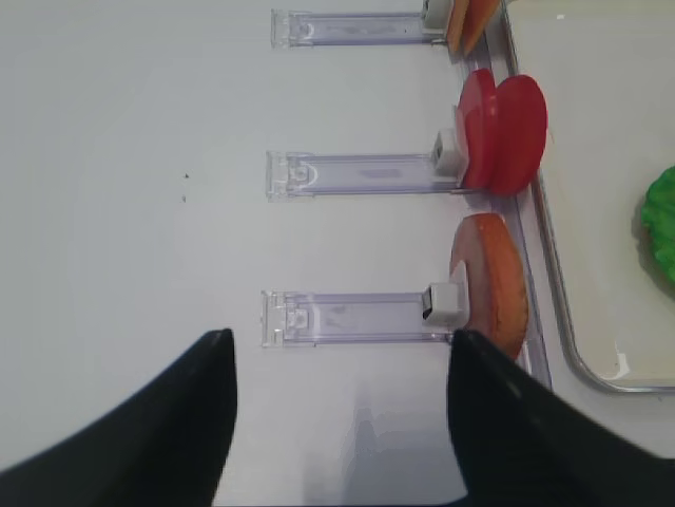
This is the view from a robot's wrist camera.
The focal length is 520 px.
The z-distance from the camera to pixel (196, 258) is 369 mm.
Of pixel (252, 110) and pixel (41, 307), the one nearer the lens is pixel (41, 307).
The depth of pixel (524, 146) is 324 mm.
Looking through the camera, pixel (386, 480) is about 309 mm away.
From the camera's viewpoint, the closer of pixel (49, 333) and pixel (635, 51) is pixel (49, 333).
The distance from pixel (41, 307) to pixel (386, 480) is 253 mm.
